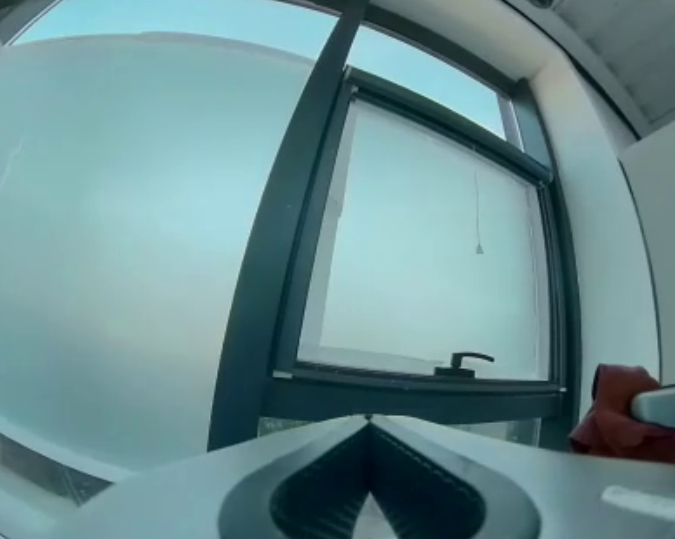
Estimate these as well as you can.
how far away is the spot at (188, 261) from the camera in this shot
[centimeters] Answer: 49.5 centimeters.
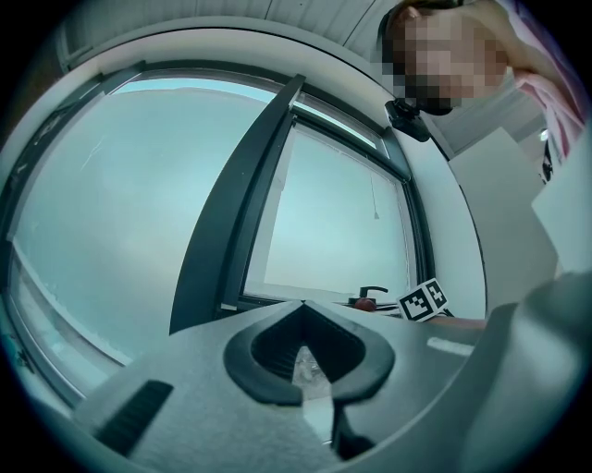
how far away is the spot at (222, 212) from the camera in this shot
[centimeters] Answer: 26.8 centimeters.
